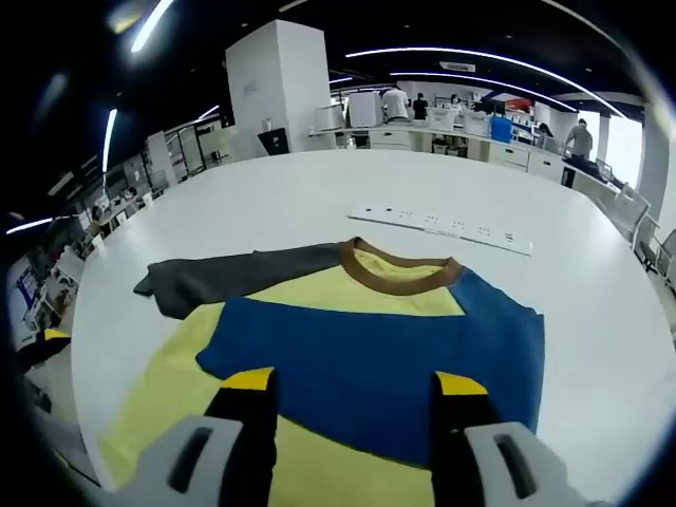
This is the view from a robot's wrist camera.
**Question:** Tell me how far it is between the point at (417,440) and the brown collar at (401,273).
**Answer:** 16.6 cm.

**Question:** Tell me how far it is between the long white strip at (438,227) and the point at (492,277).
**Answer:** 11.9 cm.

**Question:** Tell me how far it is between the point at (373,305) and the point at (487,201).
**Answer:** 36.0 cm.

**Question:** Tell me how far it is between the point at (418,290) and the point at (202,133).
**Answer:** 617.0 cm.

